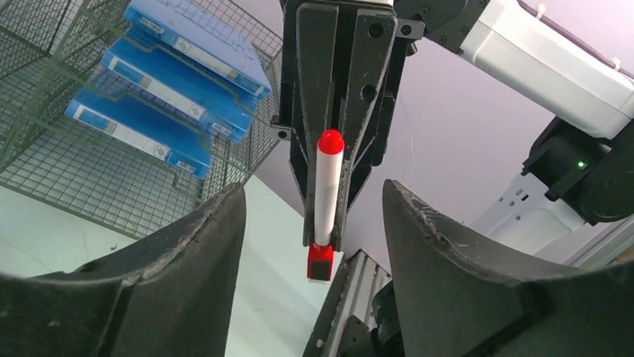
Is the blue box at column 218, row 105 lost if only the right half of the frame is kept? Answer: yes
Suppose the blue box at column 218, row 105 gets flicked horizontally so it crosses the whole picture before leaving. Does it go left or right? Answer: right
